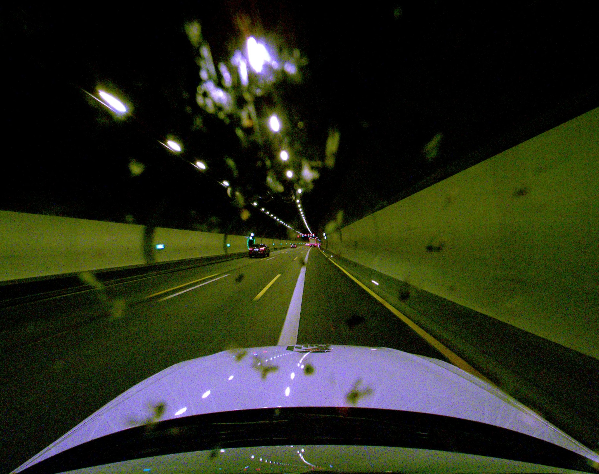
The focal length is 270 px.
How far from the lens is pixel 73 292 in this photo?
8.88m

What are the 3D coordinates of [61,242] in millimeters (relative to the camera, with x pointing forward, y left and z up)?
(14582, 12564, -313)

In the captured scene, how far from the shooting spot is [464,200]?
6256 mm

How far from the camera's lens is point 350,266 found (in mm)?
16404

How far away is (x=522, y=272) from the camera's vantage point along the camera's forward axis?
14.8 ft

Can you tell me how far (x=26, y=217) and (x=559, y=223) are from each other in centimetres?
1848

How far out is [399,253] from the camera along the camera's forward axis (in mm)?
10831

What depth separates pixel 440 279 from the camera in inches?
283

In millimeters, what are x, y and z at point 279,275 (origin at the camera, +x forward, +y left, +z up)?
(13833, 990, -1917)

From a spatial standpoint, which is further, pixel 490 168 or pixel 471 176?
pixel 471 176

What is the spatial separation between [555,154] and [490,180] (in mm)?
1401

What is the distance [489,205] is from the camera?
541cm

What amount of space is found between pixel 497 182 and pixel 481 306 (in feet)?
7.85

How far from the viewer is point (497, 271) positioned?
16.8 feet

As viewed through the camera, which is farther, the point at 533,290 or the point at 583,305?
the point at 533,290

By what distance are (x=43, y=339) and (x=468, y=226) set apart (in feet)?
29.1

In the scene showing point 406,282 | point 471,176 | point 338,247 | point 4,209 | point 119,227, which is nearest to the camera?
point 471,176

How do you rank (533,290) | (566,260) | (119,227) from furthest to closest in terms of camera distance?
(119,227) > (533,290) > (566,260)

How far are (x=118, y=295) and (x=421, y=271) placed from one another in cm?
1011

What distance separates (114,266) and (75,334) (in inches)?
598

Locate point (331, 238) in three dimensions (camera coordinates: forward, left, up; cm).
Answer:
(4634, -557, -30)

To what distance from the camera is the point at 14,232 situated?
12.3 m

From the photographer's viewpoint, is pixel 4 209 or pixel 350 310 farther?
pixel 4 209
